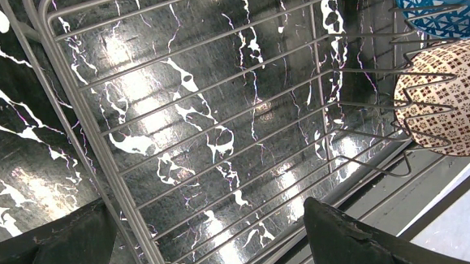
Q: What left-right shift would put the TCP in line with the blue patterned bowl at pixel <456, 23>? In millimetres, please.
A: Right: 213 mm.
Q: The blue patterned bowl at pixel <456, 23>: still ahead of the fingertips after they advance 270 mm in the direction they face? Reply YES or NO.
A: NO.
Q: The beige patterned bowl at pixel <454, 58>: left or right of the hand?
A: Right.
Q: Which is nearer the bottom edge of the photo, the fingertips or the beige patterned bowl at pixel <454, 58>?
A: The fingertips.
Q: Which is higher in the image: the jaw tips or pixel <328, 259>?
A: The jaw tips.
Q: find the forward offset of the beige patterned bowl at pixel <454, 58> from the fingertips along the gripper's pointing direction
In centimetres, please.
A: 21.2 cm.
